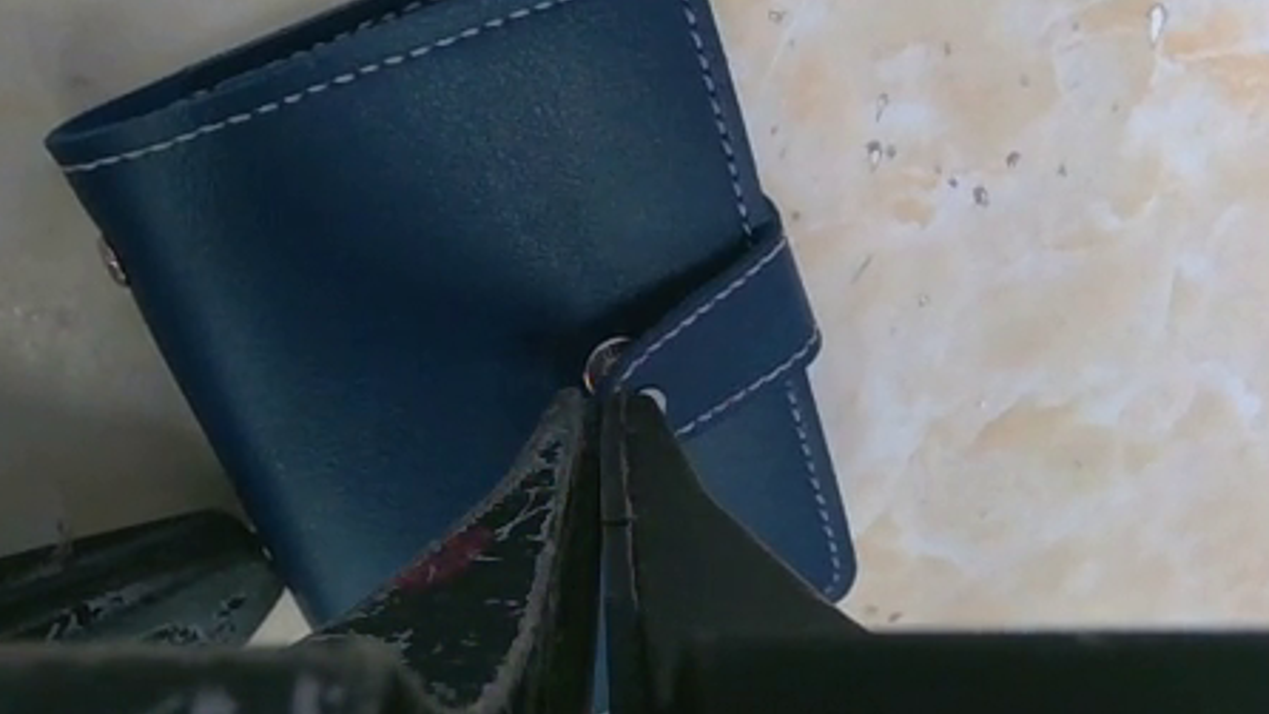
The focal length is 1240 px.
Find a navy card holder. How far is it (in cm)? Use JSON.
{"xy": [402, 237], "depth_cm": 14.9}
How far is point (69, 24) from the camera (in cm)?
14.1
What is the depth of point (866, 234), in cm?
18.7
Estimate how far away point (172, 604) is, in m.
0.15
